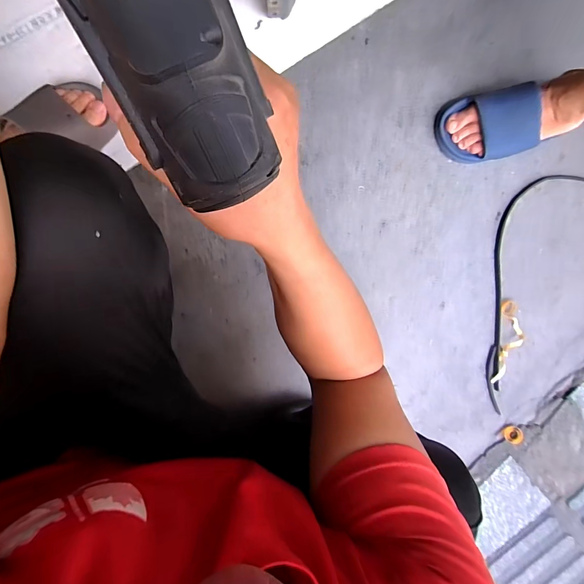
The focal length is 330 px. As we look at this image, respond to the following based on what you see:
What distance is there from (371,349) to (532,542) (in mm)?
1018

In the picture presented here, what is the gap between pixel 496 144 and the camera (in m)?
0.60

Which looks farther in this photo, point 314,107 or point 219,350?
point 219,350

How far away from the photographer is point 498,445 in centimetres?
85.2

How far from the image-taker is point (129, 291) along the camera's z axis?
0.938 feet

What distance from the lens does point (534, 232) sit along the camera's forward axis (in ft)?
2.31

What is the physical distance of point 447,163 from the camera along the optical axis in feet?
2.12

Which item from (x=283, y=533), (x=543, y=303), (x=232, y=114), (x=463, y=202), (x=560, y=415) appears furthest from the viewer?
(x=560, y=415)

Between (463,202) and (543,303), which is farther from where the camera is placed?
(543,303)

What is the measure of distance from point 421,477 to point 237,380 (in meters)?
0.47

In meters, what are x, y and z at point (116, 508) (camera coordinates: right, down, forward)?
(-0.110, 0.136, 0.207)

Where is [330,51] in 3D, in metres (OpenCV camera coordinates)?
(0.067, -0.421, 0.579)

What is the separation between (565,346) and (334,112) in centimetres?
79.6

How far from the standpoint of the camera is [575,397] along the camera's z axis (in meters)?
0.88

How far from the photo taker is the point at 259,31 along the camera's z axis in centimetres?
56.7

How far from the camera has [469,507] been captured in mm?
354

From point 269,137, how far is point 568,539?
134.8 cm

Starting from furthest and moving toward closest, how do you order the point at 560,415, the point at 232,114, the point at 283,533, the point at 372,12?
the point at 560,415
the point at 372,12
the point at 283,533
the point at 232,114

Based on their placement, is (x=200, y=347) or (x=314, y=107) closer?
(x=314, y=107)

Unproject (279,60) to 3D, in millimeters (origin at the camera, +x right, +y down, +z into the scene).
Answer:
(-21, -403, 575)

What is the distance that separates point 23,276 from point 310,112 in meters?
0.54

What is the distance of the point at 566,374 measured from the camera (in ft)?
2.81

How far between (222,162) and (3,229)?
0.17 meters
